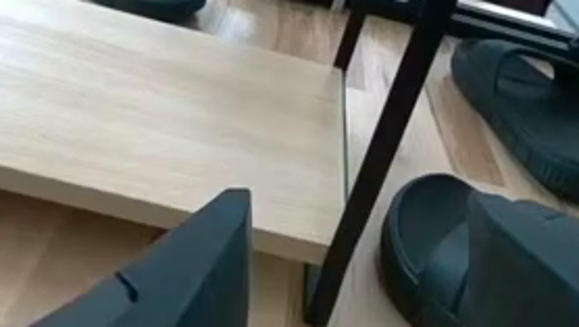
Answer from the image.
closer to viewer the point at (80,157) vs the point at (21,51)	The point at (80,157)
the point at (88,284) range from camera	30.6 centimetres
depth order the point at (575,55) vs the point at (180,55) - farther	The point at (575,55)
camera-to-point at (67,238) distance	32.8 centimetres
